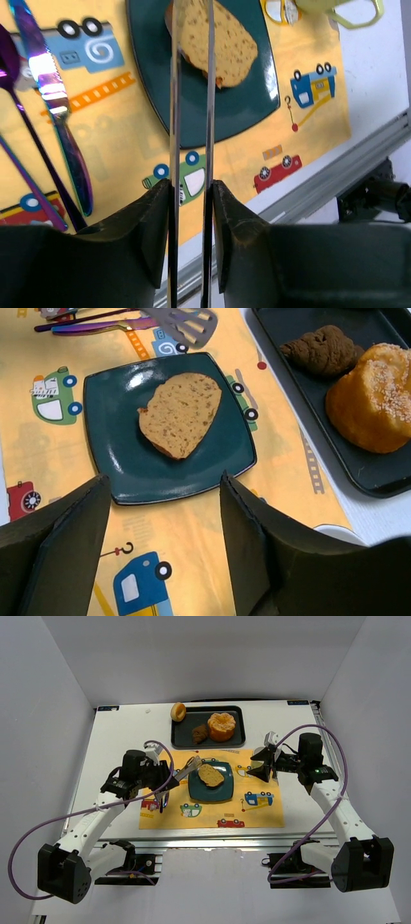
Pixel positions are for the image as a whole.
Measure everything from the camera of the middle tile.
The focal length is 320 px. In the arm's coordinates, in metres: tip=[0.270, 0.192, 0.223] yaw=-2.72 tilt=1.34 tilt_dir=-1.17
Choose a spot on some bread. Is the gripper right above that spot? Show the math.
Bread: at (178, 414)
Going straight down, the gripper lands at: (153, 546)
Offset right in the picture ≈ 0.021 m
Offset up in the picture ≈ 0.143 m
Picture right, in the arm's axes = (cos(yaw), sin(yaw)) = (cos(-2.72), sin(-2.72)) = (-0.912, -0.409)
Picture up, in the arm's axes = (-sin(yaw), cos(yaw)) = (0.409, -0.912)
Move = offset right × picture right + offset up × picture up = 0.021 × (-0.912, -0.409) + 0.143 × (0.409, -0.912) = (0.039, -0.139) m
Goal = tip + move = (0.270, 0.192) + (0.039, -0.139) = (0.309, 0.053) m
Distance to move = √(0.039² + (-0.139)²) = 0.144 m
Lined up (within 0.02 m)? 0.144 ≥ 0.02, so no
